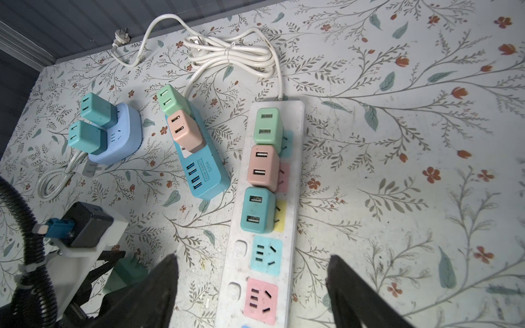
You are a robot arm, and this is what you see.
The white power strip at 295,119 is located 0.19 m from the end effector's fingertips.
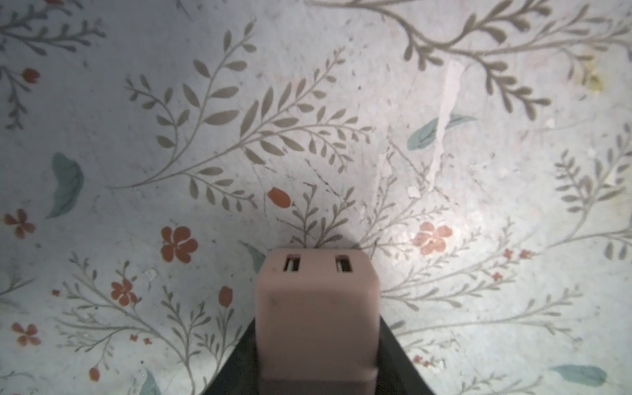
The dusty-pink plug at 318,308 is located 0.03 m from the end effector's fingertips.
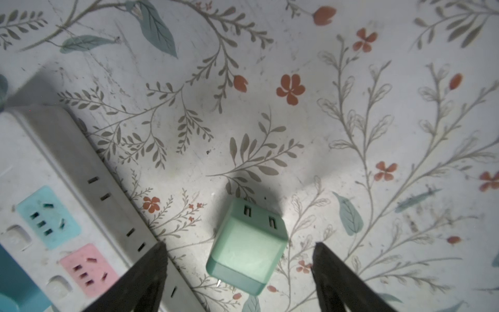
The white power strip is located 0.11 m from the end effector's fingertips.
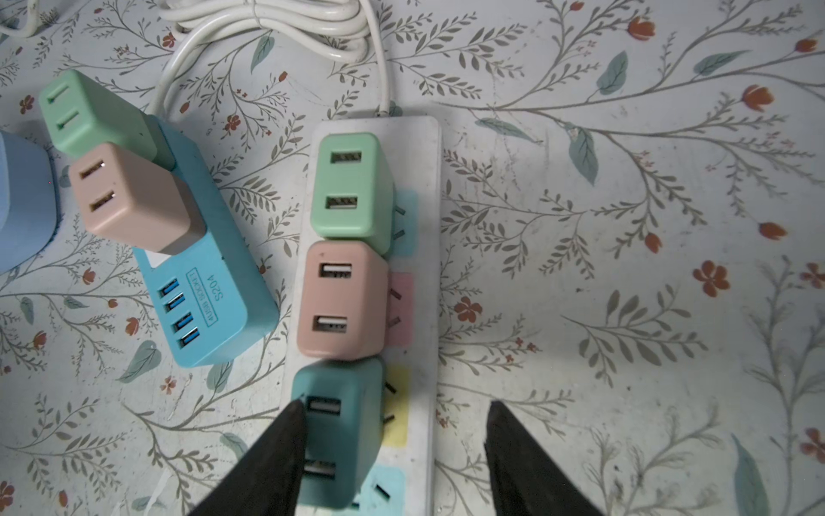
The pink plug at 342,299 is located 0.04 m from the end effector's fingertips.
